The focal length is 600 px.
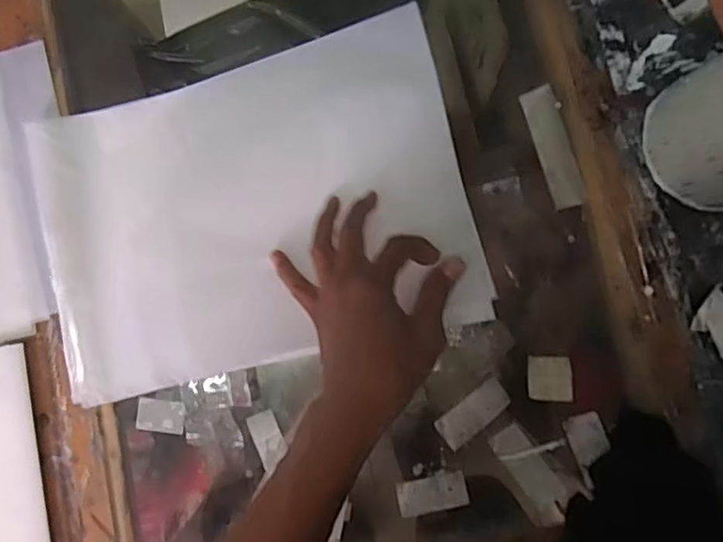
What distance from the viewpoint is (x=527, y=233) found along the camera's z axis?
1.683 ft

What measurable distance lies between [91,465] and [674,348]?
19.00 inches

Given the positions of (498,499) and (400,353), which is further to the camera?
(498,499)

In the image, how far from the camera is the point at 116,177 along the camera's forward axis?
498 millimetres

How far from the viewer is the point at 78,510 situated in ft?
1.667

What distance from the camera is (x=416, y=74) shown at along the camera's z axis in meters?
0.470

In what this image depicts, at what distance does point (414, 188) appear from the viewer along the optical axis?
0.486m

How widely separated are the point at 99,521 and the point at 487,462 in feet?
1.074

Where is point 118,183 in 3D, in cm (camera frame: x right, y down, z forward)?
(-21.0, -7.6, 49.7)

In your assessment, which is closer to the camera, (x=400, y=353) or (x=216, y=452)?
(x=400, y=353)

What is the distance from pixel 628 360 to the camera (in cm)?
50.8

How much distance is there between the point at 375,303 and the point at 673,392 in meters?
0.256

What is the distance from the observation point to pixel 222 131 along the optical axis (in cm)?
48.7

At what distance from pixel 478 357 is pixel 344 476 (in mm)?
176

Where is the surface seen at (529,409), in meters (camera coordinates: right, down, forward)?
(0.131, 0.108, 0.513)

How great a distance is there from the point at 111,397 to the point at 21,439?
0.088 metres

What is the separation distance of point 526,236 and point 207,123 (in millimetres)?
281

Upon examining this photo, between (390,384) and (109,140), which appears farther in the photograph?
(109,140)

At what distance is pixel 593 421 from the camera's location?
1.671ft

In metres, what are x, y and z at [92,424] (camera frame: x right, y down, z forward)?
(-0.234, 0.133, 0.514)

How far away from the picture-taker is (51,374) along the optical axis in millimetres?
517
